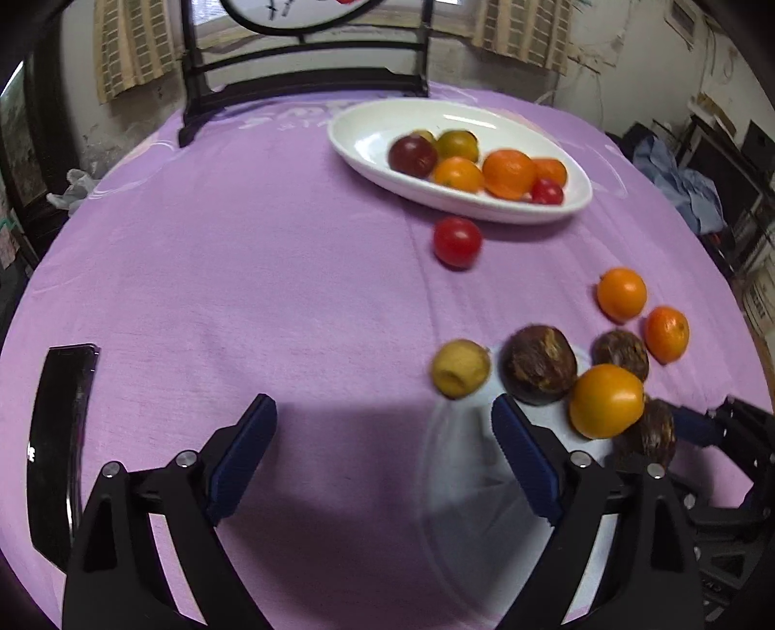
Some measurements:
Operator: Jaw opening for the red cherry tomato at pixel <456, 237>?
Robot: 1.1 inches
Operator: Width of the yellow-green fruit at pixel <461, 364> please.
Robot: 1.0 inches
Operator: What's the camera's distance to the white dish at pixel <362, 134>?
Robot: 10.2 inches
